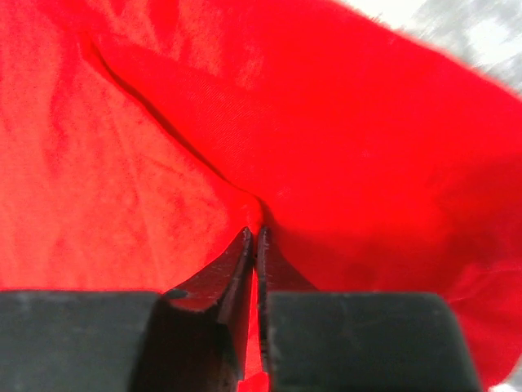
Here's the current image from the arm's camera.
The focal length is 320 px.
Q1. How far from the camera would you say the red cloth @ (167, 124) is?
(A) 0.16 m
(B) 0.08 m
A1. (A)

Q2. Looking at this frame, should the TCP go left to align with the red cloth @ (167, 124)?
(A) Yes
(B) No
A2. (A)

